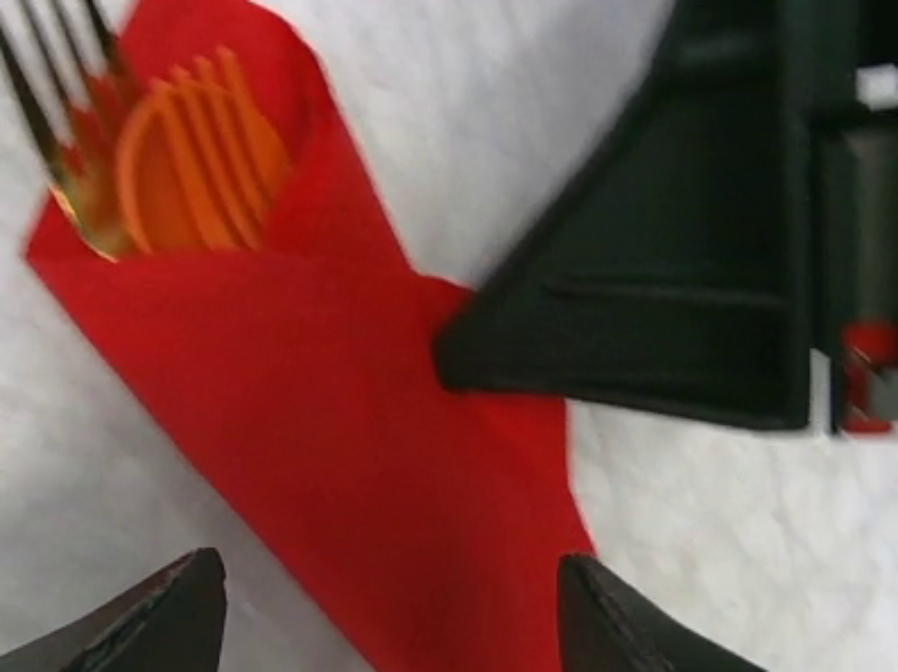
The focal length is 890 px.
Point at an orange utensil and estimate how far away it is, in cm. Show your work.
Position in the image: (204, 168)
Opposite edges: (196, 58), (206, 248)
Size in the image = √((206 - 196)² + (248 - 58)²) = 190 px
Actual size ≈ 4.0 cm
Depth = focal length × actual size / size in the image = 890 × 4.0 / 190 = 18.7 cm
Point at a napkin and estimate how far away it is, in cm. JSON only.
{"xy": [415, 503], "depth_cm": 19.8}
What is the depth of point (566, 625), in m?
0.14
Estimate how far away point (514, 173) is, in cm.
21.8
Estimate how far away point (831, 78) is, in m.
0.12
